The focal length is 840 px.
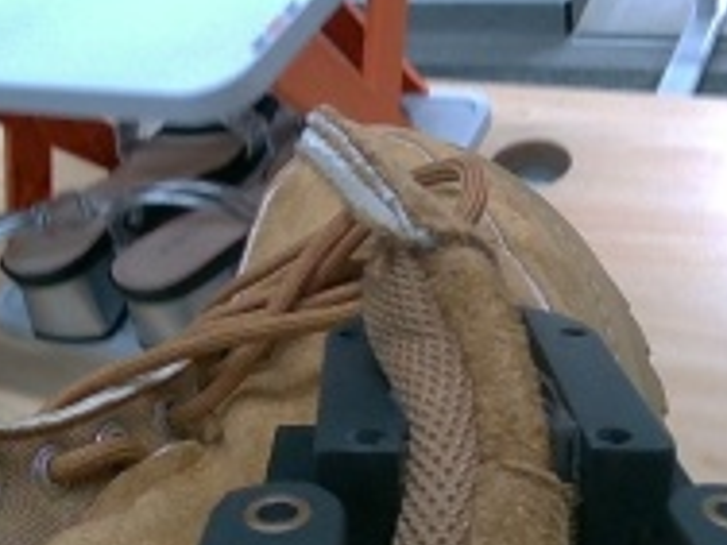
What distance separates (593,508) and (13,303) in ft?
1.595

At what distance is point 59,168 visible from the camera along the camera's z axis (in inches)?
24.84

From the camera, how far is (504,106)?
56.6cm

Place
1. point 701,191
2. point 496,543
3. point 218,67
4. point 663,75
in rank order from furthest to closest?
point 663,75, point 701,191, point 218,67, point 496,543

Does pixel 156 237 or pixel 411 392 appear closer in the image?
pixel 411 392

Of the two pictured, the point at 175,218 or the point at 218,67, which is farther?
the point at 175,218

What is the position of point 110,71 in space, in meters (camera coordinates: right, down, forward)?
(-0.097, -0.076, 0.329)

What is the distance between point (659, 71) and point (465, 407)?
171.9 cm

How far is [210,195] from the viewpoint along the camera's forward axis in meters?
0.409

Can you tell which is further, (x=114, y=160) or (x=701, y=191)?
(x=114, y=160)

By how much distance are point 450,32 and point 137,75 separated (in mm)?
1702

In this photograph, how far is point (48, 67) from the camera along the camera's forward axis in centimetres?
34.4

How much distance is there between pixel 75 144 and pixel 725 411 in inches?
16.39

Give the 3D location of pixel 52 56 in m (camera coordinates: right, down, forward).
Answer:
(-0.127, -0.088, 0.352)

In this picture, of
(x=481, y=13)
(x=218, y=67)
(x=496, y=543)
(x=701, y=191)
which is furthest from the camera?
(x=481, y=13)

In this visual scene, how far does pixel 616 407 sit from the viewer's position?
0.267 feet

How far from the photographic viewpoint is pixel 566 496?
77 millimetres

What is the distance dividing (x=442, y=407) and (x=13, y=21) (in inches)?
14.55

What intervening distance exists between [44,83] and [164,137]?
0.248m

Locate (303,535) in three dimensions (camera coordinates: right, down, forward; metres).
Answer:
(-0.005, 0.021, 0.067)

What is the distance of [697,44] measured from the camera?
1646mm

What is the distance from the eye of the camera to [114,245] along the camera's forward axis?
44.7cm

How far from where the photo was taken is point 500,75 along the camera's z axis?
5.779 ft
